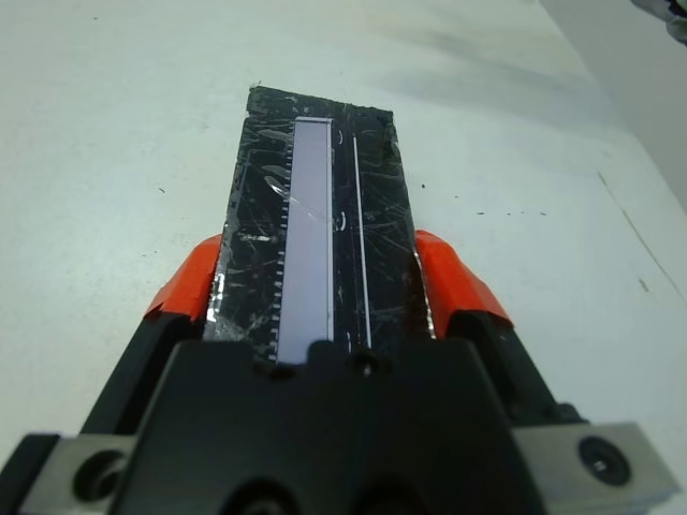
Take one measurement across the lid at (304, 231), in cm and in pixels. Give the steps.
Physical size ≈ 6.5 cm
Endpoints: (226, 217), (414, 252)
Size in the image = √((414 - 226)² + (252 - 217)²) = 191 px
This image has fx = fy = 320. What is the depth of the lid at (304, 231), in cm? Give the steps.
Distance from the camera = focal length × physical size / size in the image = 320 × 6.5 / 191 = 10.9 cm
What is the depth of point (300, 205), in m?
0.11
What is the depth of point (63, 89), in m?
0.17
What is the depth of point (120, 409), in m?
0.06
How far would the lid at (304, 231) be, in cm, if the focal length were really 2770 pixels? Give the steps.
Distance from the camera = focal length × physical size / size in the image = 2770 × 6.5 / 191 = 94.3 cm
